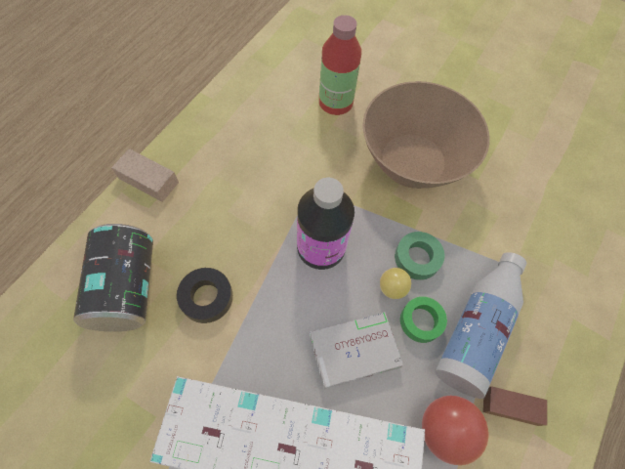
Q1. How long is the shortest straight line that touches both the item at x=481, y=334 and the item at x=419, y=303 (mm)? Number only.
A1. 10

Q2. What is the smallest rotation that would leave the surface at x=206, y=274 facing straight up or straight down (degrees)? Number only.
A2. 0

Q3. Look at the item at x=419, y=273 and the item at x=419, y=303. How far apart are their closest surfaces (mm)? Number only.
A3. 28

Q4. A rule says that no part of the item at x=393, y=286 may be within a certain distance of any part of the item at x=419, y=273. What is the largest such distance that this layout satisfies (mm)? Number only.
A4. 6

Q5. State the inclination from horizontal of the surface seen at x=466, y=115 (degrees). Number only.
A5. 66

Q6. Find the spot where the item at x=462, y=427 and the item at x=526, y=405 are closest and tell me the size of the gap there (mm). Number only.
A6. 19

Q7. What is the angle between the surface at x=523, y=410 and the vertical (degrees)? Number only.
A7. 90

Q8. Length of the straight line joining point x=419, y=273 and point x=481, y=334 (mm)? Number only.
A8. 105

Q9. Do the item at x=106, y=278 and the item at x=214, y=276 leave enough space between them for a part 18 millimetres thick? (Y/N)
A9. Y

